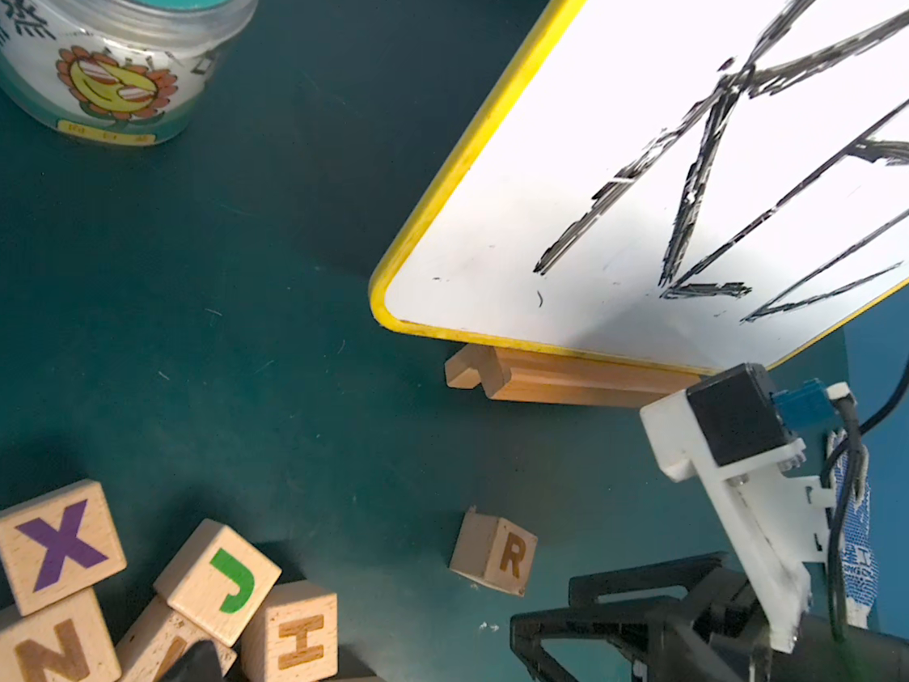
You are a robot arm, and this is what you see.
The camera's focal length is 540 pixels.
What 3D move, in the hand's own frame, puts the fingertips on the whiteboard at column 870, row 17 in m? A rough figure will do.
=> right by 0.13 m / up by 0.09 m / forward by 0.13 m
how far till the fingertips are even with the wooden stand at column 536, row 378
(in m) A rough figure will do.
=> 0.16 m
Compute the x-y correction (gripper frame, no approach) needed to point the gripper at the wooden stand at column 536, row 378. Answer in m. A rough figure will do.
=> right by 0.05 m / down by 0.05 m
